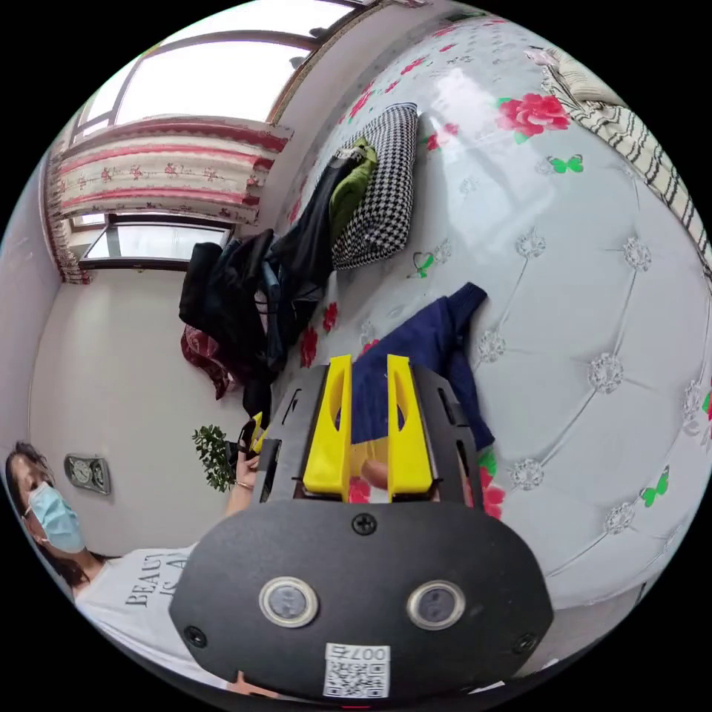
The surface at (273, 283) is how far from the camera? Round it. approximately 65cm
The surface at (192, 508) is how far from the camera? Round it. approximately 137cm
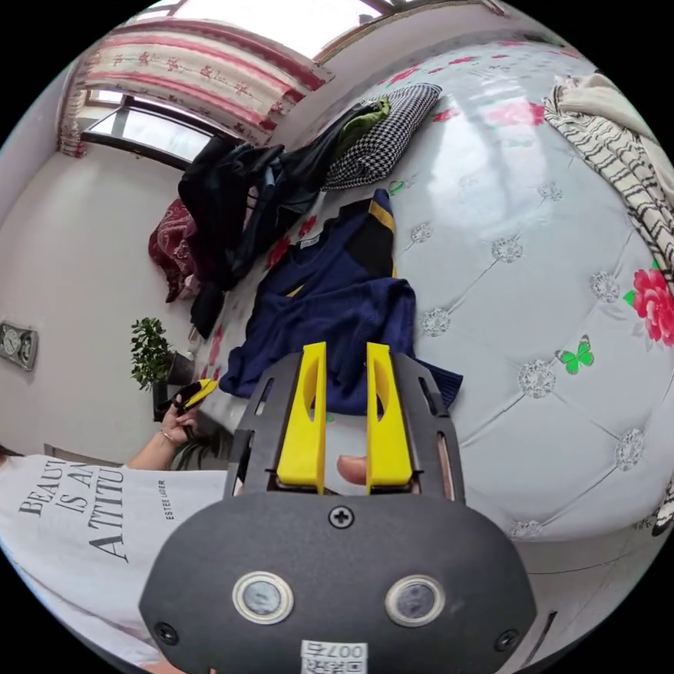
The surface at (437, 257) is how far from the camera? Round it. approximately 33cm
The surface at (197, 299) is how far from the camera? Round it. approximately 154cm
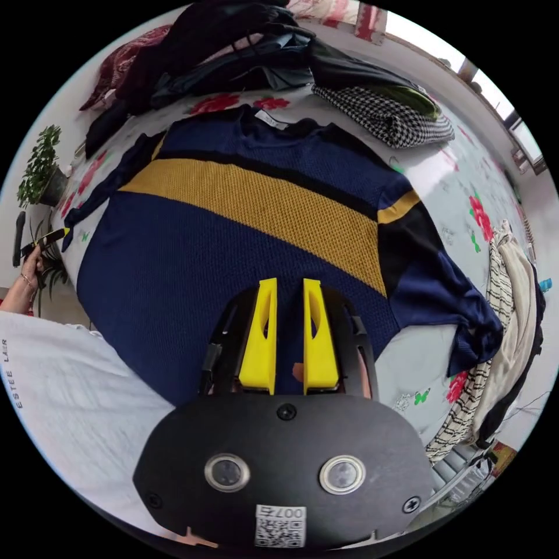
The surface at (211, 261) is how far from the camera? Round it. approximately 24cm
The surface at (169, 165) is how far from the camera? Round it. approximately 28cm
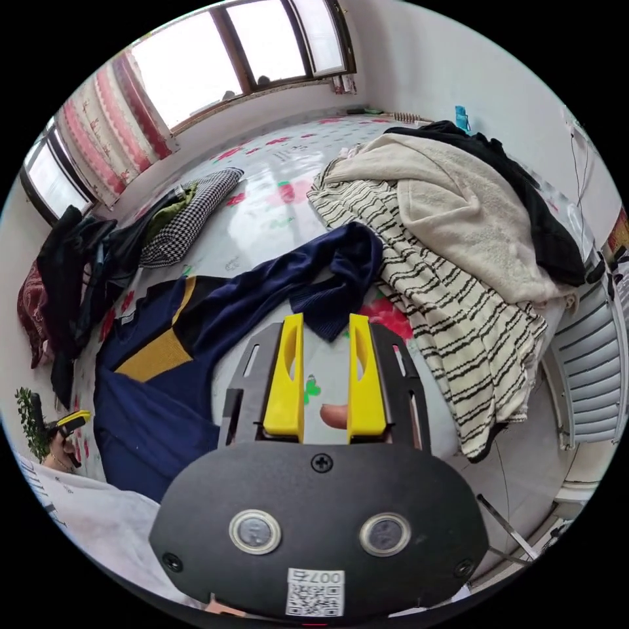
The surface at (454, 348) is how far from the camera? Round it. approximately 24cm
The surface at (199, 244) is how far from the camera? Round it. approximately 54cm
